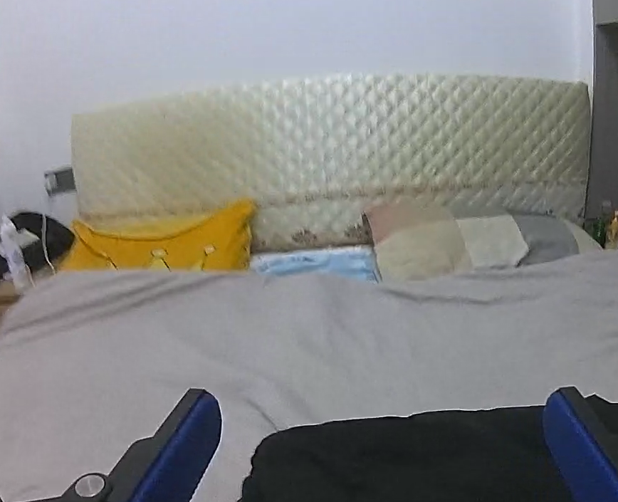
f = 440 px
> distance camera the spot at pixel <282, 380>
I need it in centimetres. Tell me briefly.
From the lens, the spot at pixel <282, 380> is about 71.1cm away.
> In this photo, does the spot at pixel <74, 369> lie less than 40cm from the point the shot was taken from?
No
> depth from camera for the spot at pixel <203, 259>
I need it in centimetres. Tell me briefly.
The depth of the spot at pixel <203, 259> is 115.4cm.
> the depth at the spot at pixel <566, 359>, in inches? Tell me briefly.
Seen from the camera, the spot at pixel <566, 359> lies at a depth of 26.0in.
